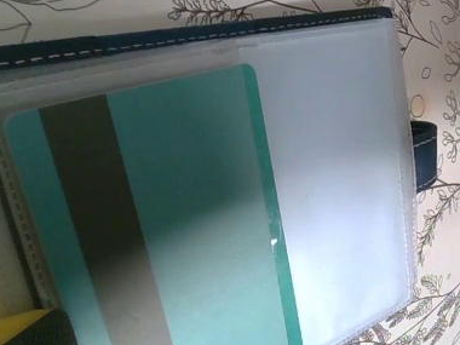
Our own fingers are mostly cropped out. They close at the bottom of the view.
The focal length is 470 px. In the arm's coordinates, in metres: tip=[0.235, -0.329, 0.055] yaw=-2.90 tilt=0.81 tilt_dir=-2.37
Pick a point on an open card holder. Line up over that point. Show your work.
Open card holder: pixel (341, 132)
Going straight down, the gripper lands at: (216, 290)
Offset right in the image ≈ 0.044 m
Offset up in the image ≈ 0.038 m
Image right, in the arm's axes = (cos(yaw), sin(yaw)) = (cos(-2.90), sin(-2.90)) = (-0.971, -0.239)
Image up, in the arm's axes = (-sin(yaw), cos(yaw)) = (0.239, -0.971)
Move = offset right × image right + offset up × image up = 0.044 × (-0.971, -0.239) + 0.038 × (0.239, -0.971) = (-0.034, -0.047) m
Goal = tip + move = (0.235, -0.329) + (-0.034, -0.047) = (0.201, -0.376) m
Length of the move = √((-0.034)² + (-0.047)²) = 0.058 m
Already lined up (within 0.02 m)? 0.058 ≥ 0.02, so no
